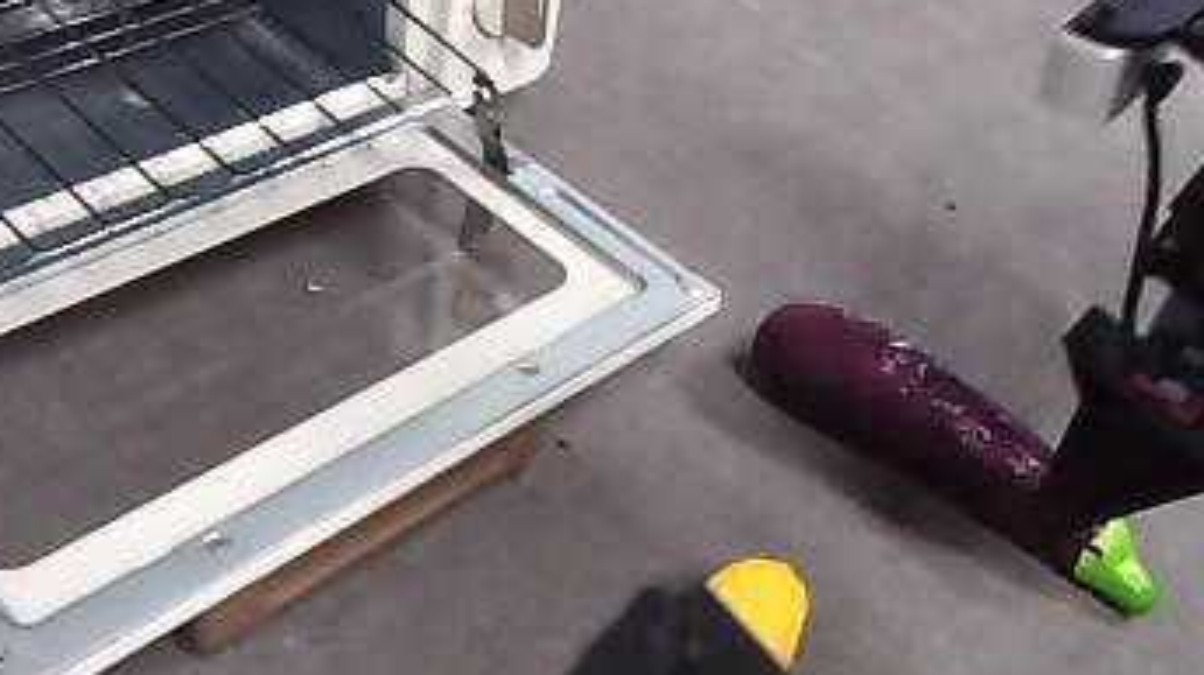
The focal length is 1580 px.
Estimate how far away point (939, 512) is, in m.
0.578
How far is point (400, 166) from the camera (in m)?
0.603
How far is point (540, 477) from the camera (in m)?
0.555
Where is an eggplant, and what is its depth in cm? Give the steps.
Location: (852, 379)
Endpoints: (939, 494), (992, 404)
Size in pixels = sqrt((992 - 939)**2 + (494 - 404)**2) = 104 px
Actual size ~ 3.8 cm
Depth = focal length * actual size / size in pixels = 1580 * 3.8 / 104 = 57.7 cm
